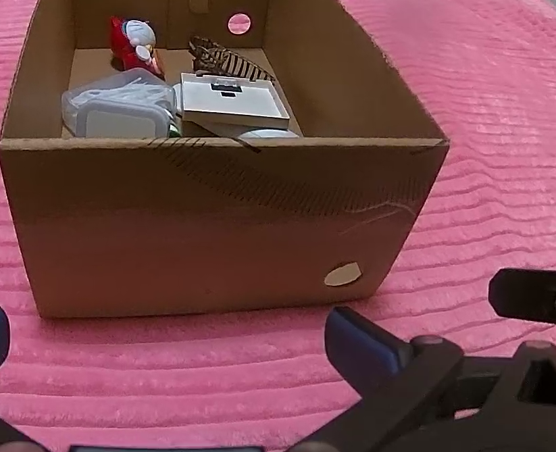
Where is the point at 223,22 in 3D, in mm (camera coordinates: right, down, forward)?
(-51, -211, 496)

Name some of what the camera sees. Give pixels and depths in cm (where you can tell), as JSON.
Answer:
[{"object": "clear plastic lidded container", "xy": [120, 105]}, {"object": "flat white box", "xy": [235, 98], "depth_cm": 43.3}, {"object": "red-and-white figurine", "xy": [137, 40], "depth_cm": 42.8}, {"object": "open cardboard box", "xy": [221, 226], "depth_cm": 24.0}, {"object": "striped zebra-like toy", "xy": [228, 61], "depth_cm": 48.2}]

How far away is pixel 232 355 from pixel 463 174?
0.927ft

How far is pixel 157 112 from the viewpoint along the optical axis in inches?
12.70

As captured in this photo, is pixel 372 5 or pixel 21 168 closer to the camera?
pixel 21 168

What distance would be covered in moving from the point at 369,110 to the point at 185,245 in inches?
6.04

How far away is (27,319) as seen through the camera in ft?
0.872

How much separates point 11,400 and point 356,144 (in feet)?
0.714

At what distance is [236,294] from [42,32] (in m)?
0.208

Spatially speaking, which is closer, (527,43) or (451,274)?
(451,274)

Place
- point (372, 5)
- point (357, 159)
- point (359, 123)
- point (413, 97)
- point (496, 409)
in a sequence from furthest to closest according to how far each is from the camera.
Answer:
point (372, 5) > point (359, 123) > point (413, 97) > point (357, 159) > point (496, 409)

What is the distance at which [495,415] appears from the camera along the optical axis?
7.2 centimetres

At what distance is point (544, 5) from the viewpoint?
0.994 m

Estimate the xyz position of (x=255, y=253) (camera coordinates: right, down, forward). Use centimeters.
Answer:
(-1.2, 1.4, 26.1)

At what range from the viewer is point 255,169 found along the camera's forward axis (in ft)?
0.715

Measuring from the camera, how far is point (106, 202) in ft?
0.699

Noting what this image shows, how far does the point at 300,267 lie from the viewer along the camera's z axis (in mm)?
281

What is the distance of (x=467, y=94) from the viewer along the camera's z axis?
1.864 feet
